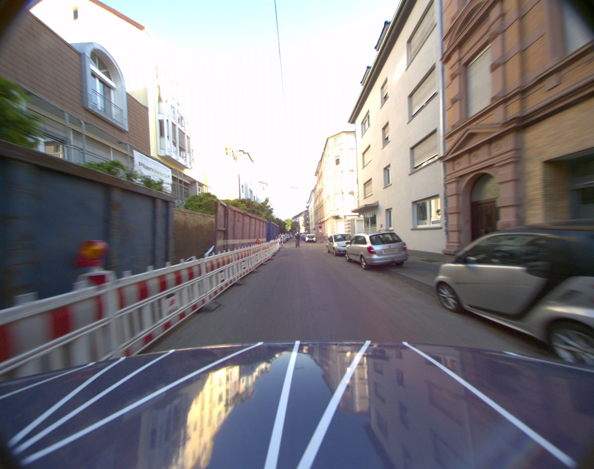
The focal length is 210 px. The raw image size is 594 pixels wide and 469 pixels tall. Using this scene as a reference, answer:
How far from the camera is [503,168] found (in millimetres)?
5748

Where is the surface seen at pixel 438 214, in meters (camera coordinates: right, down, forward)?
(7.37, -1.19, 11.00)

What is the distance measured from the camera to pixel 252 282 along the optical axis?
7.58 metres

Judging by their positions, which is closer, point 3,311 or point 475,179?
point 3,311

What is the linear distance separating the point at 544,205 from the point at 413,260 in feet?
20.0

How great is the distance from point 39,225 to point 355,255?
9.05m

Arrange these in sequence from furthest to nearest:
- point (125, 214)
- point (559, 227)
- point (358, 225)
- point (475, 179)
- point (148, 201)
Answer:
point (358, 225), point (475, 179), point (559, 227), point (148, 201), point (125, 214)

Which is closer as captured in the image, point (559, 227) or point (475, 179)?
point (559, 227)

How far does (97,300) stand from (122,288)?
0.66 metres

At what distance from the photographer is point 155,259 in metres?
3.75

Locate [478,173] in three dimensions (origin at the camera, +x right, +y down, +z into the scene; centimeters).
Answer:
(572, -200, 662)

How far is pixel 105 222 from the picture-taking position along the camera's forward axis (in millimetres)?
2602

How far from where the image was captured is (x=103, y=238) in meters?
2.58

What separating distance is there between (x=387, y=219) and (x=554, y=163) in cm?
939

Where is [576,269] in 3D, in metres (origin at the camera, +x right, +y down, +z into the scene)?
(2.84, 0.34, 2.13)

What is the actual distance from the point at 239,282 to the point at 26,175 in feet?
18.6

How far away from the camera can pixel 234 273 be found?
6722 millimetres

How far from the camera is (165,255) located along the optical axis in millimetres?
4067

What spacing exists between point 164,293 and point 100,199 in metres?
1.57

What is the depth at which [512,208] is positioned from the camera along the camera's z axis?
555 centimetres

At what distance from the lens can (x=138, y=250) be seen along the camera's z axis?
10.8ft

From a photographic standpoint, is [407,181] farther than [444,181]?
Yes

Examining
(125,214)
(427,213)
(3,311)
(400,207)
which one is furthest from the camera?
(400,207)
